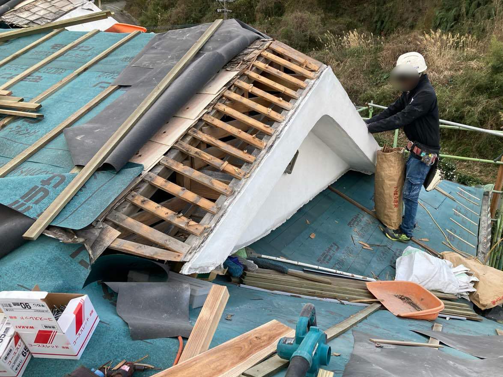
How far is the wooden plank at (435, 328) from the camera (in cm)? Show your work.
Opposite edges: (439, 323), (433, 344)
Physical size ≈ 19.6 cm
Size in pixels = √((439 − 433)² + (344 − 323)²) = 22 px
Focal length ≈ 370 px
Distance = focal length × physical size ÷ size in pixels = 370 × 19.6 ÷ 22 = 329.6 cm
